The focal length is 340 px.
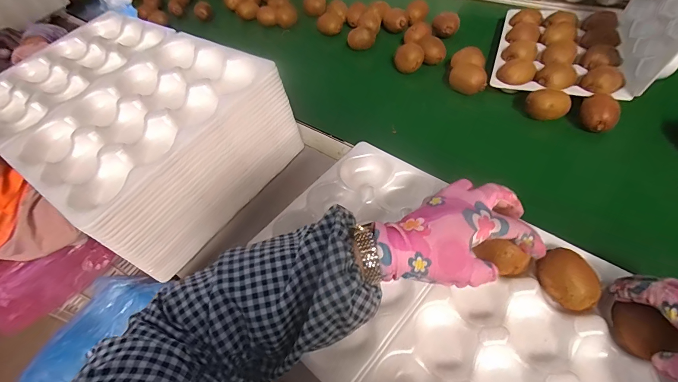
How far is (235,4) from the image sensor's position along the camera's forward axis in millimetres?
1051

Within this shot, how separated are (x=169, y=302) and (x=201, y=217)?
7.11 inches

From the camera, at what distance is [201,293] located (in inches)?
11.43

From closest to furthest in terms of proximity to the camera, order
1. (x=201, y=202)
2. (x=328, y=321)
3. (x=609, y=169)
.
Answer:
(x=328, y=321) → (x=201, y=202) → (x=609, y=169)

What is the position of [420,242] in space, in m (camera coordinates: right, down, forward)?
(0.068, 0.043, 0.289)

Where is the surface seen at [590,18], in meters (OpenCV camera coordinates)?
(0.507, -0.347, 0.692)

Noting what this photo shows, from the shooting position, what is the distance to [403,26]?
82.3cm

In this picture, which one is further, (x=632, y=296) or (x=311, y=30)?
(x=311, y=30)

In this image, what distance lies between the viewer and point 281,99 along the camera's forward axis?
0.492 meters

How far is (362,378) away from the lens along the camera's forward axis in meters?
0.343

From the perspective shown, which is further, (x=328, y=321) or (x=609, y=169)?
(x=609, y=169)

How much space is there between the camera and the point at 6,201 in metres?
0.824

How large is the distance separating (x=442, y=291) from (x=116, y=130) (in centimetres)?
44.3

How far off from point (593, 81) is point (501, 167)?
0.207 metres

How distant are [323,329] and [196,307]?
107 millimetres

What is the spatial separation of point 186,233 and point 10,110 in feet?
1.164

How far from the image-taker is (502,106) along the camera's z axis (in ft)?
2.150

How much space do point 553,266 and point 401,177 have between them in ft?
0.732

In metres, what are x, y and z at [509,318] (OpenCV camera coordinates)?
(0.186, 0.139, 0.376)

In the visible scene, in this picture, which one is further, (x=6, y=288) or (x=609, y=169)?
(x=6, y=288)

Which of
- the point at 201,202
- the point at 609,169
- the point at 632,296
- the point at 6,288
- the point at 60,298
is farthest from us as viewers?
the point at 60,298

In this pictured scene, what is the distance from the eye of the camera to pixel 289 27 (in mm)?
974

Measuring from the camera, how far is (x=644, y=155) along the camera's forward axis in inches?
22.04
